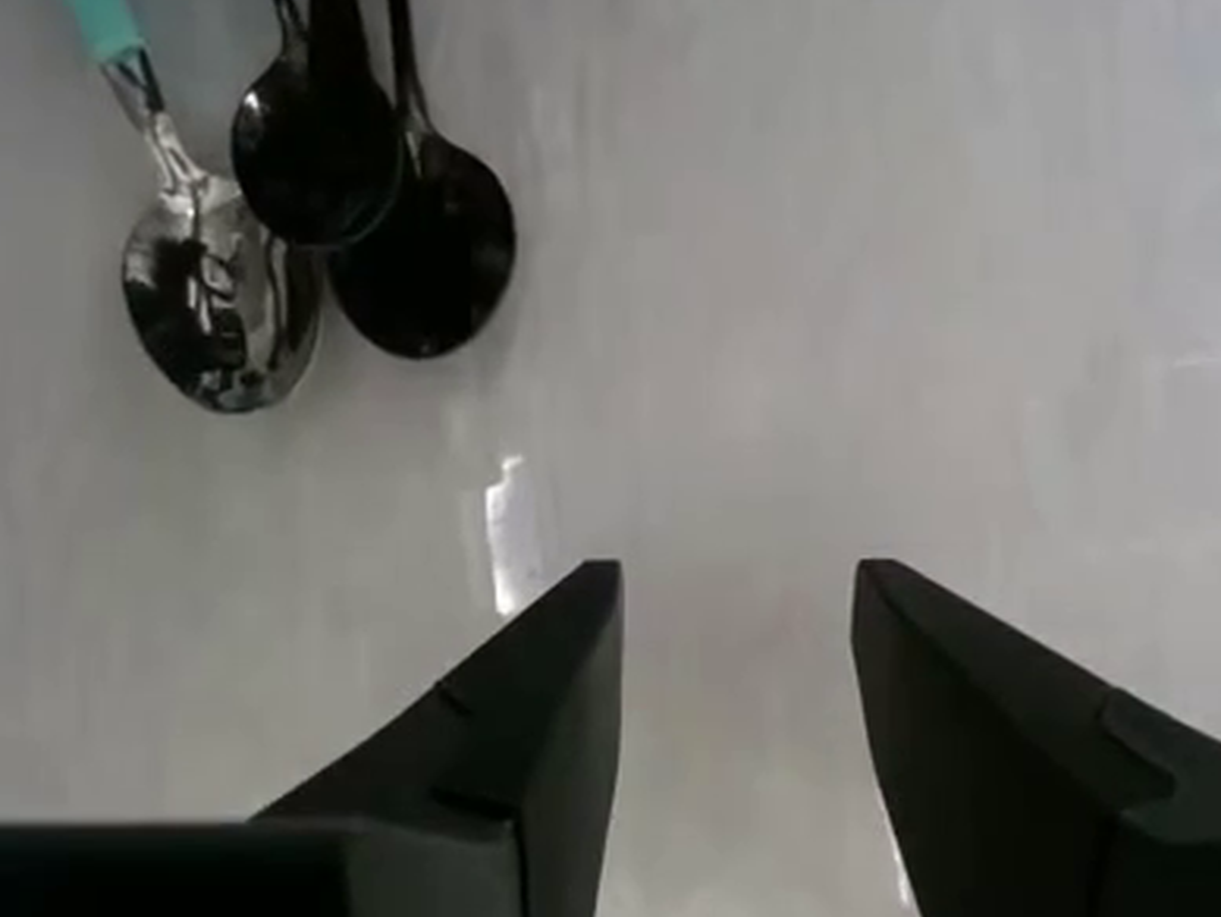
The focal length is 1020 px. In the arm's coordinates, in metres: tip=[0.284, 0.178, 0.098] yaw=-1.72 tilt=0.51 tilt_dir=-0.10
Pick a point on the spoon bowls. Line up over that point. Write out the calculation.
Spoon bowls: pixel (340, 196)
Spot straight below the gripper: (734, 609)
Offset right in the picture ≈ -0.077 m
Offset up in the picture ≈ 0.079 m
Picture right, in the arm's axes = (cos(yaw), sin(yaw)) = (cos(-1.72), sin(-1.72)) = (-0.149, -0.989)
Picture up, in the arm's axes = (-sin(yaw), cos(yaw)) = (0.989, -0.149)
Move = offset right * picture right + offset up * picture up = -0.077 * (-0.149, -0.989) + 0.079 * (0.989, -0.149) = (0.090, 0.064) m
New position = tip + move = (0.284, 0.178) + (0.090, 0.064) = (0.374, 0.242) m
Distance to move = sqrt(0.090^2 + 0.064^2) = 0.110 m
Lined up before the move (within 0.02 m)? 0.110 >= 0.02, so no
